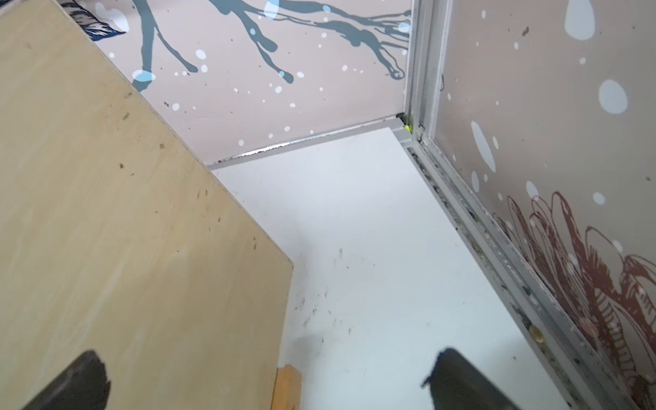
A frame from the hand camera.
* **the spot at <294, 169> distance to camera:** 0.540 meters
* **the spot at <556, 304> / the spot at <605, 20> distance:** 0.285 meters
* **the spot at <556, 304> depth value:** 0.454 meters
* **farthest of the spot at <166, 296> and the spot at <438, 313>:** the spot at <438, 313>
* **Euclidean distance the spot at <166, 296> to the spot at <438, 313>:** 0.276 meters
